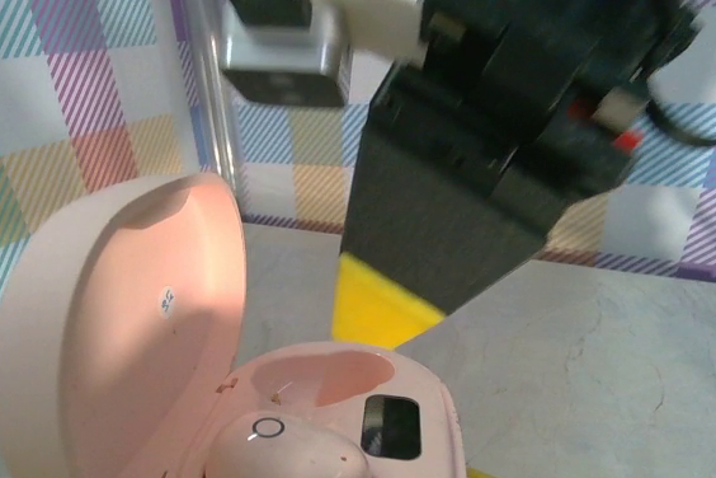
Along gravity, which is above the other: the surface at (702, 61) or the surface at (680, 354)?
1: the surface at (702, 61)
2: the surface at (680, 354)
1: the surface at (702, 61)
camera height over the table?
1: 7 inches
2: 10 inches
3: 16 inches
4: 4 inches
2: 10 inches
